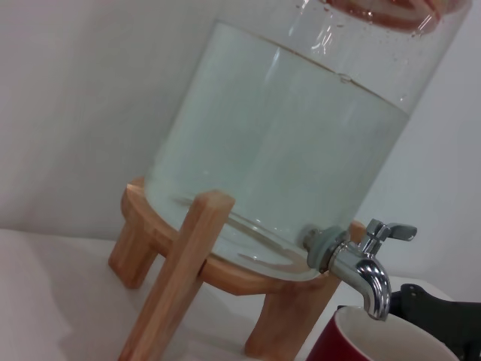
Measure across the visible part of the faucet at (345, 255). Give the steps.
Actual span ≈ 5.0 cm
Edges: (303, 241), (384, 269)
Span in the image = √((384 - 303)² + (269 - 241)²) = 86 px
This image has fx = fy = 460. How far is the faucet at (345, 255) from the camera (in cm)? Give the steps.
Distance from the camera = focal length · actual span / span in the image = 460 · 5.0 / 86 = 26.7 cm
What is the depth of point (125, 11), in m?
0.367
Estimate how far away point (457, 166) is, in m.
0.723
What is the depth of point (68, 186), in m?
0.411
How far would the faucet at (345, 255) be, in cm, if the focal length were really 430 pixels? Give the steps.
Distance from the camera = focal length · actual span / span in the image = 430 · 5.0 / 86 = 25.0 cm
